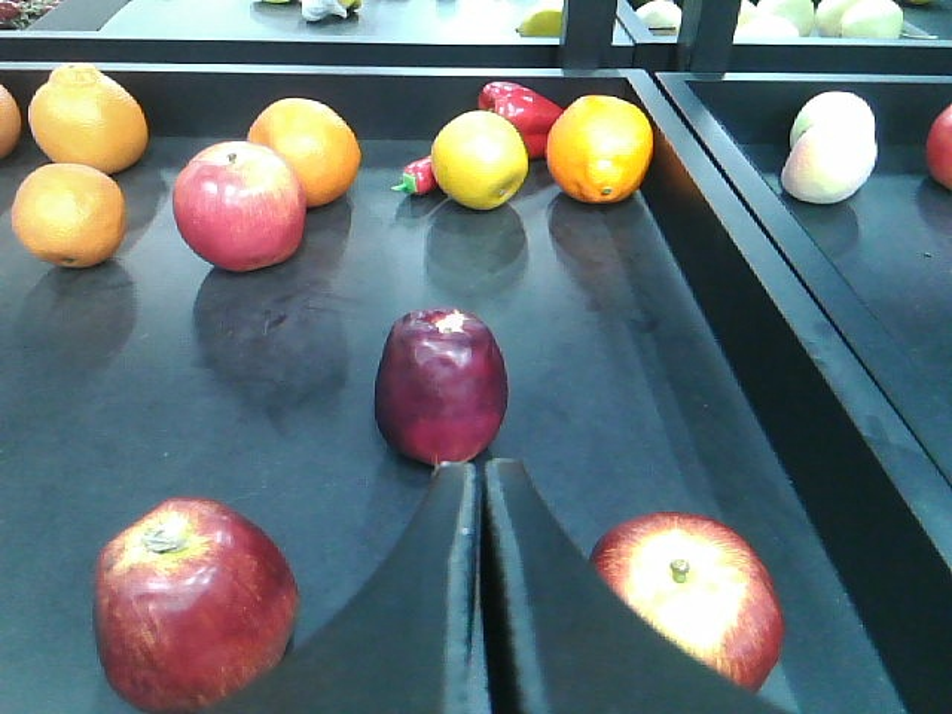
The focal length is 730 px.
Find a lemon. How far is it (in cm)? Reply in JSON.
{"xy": [481, 159], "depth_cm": 62.3}
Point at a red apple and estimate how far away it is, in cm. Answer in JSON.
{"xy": [197, 588], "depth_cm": 27.0}
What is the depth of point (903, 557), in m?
0.323
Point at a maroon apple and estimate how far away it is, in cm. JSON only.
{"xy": [441, 394], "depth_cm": 37.7}
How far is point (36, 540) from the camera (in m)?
0.374
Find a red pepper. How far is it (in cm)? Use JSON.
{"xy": [533, 112], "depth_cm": 72.8}
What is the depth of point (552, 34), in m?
1.011
